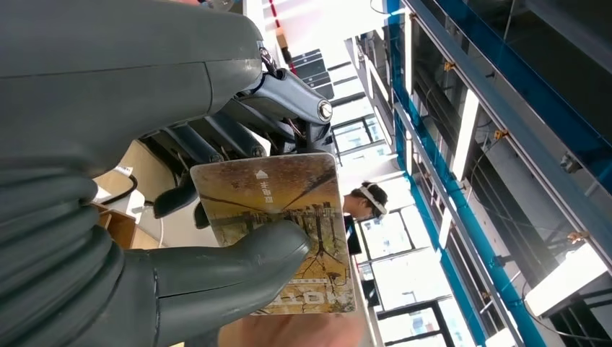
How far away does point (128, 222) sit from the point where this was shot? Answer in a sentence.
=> The depth of point (128, 222) is 37.1 centimetres.
